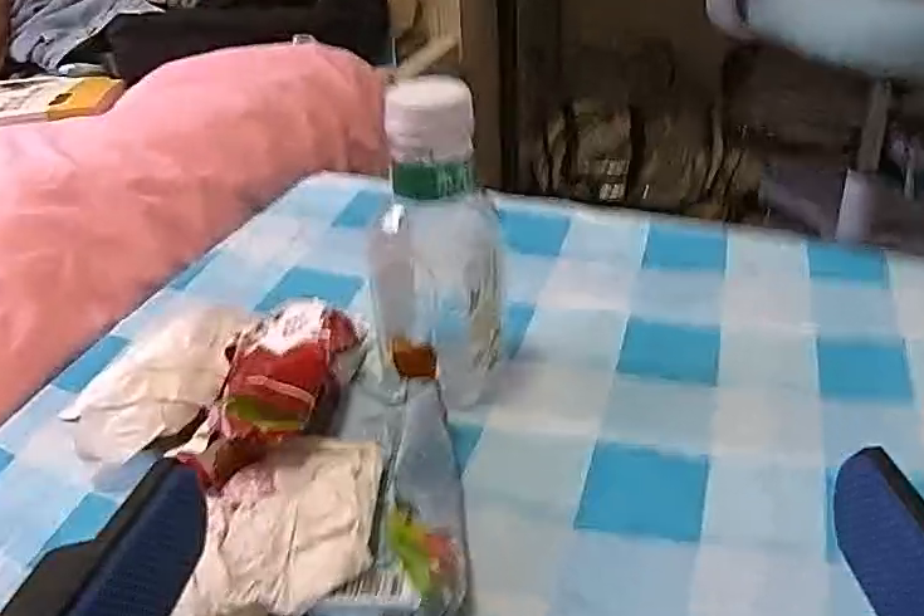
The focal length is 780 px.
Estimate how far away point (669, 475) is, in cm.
34.4
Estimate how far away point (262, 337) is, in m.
0.371
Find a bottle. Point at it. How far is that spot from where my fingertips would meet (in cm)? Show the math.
Where the fingertips would meet: pixel (524, 463), depth ≈ 12.9 cm
Bottle: pixel (431, 252), depth ≈ 35.5 cm
Ahead = object depth − fingertip depth = 35.5 − 12.9 = 22.6 cm
Right of the fingertips ≈ -4.1 cm
Down from the fingertips ≈ -3.5 cm
Distance = √(ahead² + right² + down²) = √(22.6² + (-4.1)² + (-3.5)²) = 23.2 cm
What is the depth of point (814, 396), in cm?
38.6
